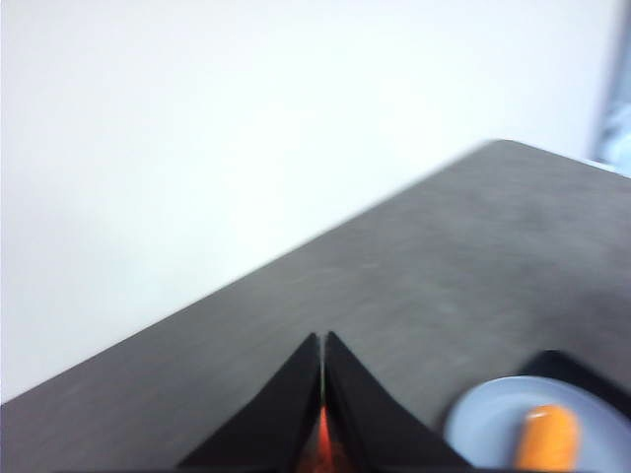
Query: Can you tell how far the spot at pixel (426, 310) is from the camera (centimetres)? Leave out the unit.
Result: 68.2
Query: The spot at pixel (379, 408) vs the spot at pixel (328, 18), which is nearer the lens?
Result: spot at pixel (379, 408)
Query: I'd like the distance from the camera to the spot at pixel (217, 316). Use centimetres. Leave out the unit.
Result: 71.4
